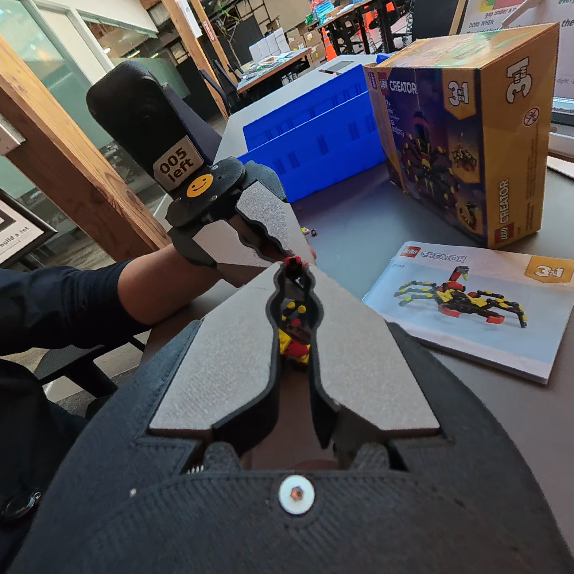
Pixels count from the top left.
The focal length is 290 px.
closest to lens, the spot at (567, 332) or the spot at (61, 229): spot at (567, 332)
front-most of the spot at (248, 385), the spot at (552, 256): spot at (248, 385)
camera range to the spot at (563, 95) (cm): 20.8
depth to the spot at (359, 170) (cm): 45.8
Distance (the spot at (567, 332), the spot at (359, 170)) (cm): 35.6
